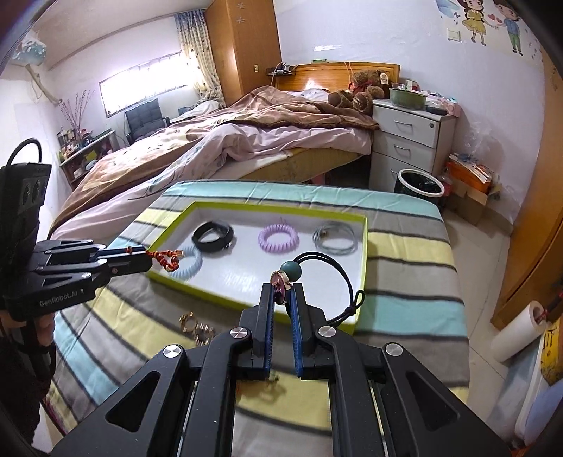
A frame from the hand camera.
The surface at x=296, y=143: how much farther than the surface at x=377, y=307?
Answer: 69 cm
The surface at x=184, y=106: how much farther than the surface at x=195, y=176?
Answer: 159 cm
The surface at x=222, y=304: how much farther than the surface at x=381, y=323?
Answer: 4 cm
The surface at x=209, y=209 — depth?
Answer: 35 cm
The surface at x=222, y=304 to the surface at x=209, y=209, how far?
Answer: 18 cm
